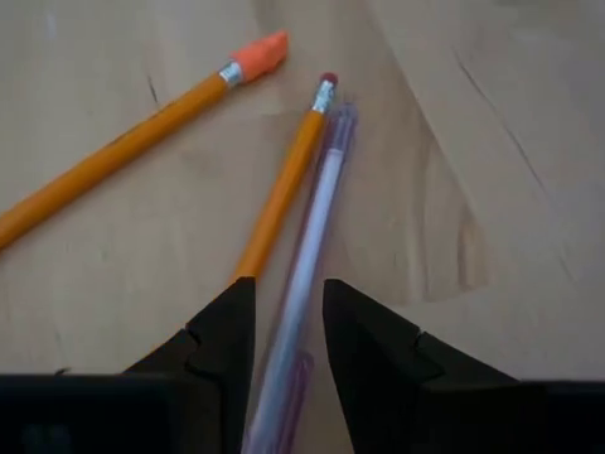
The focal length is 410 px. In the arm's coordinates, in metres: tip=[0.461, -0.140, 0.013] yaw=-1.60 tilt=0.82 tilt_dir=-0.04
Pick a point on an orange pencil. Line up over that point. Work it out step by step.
Orange pencil: pixel (260, 57)
Spot straight below the gripper: (292, 315)
Offset right in the image ≈ -0.010 m
Offset up in the image ≈ 0.096 m
Image right, in the arm's axes = (cos(yaw), sin(yaw)) = (cos(-1.60), sin(-1.60)) = (-0.029, -1.000)
Image up, in the arm's axes = (-sin(yaw), cos(yaw)) = (1.000, -0.029)
Move = offset right × image right + offset up × image up = -0.010 × (-0.029, -1.000) + 0.096 × (1.000, -0.029) = (0.096, 0.007) m
New position = tip + move = (0.461, -0.140) + (0.096, 0.007) = (0.557, -0.133) m
Distance to move = √(0.096² + 0.007²) = 0.096 m
Already lined up (within 0.02 m)? 0.096 ≥ 0.02, so no
